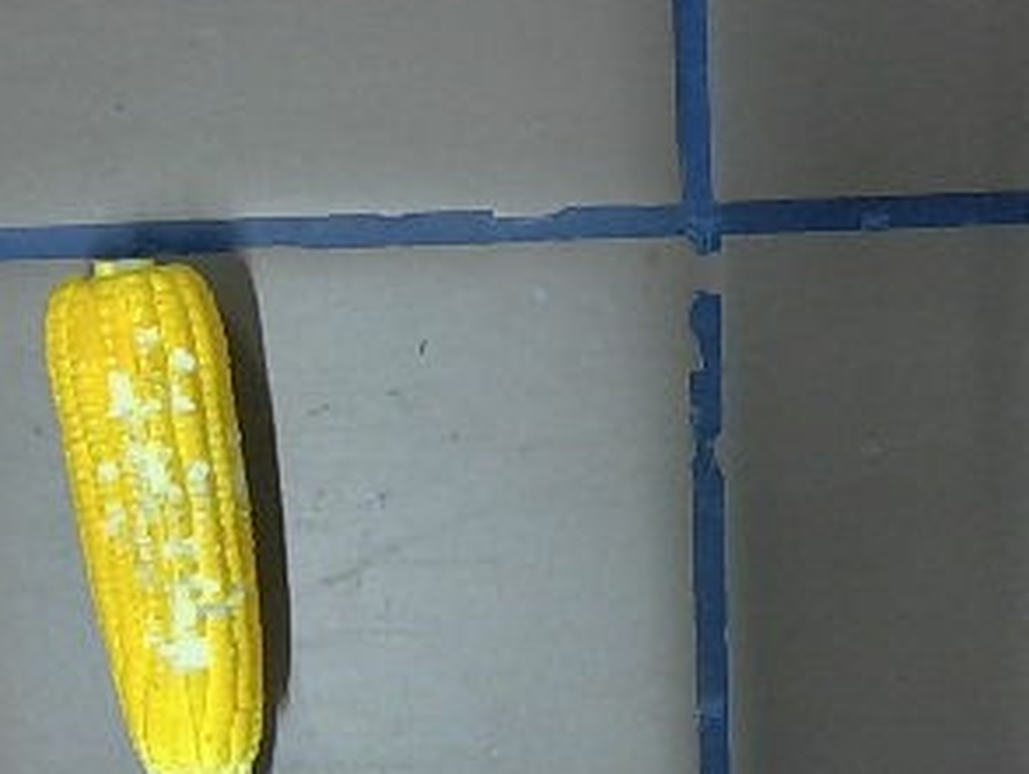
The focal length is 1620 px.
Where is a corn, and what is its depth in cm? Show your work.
Position in the image: (138, 341)
Edges: (89, 570), (251, 543)
Span in pixels = √((251 - 89)² + (570 - 543)²) = 164 px
Real span ≈ 4.6 cm
Depth = focal length · real span / span in pixels = 1620 · 4.6 / 164 = 45.4 cm
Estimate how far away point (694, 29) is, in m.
0.477
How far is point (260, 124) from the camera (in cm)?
48.5
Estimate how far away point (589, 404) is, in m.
0.497
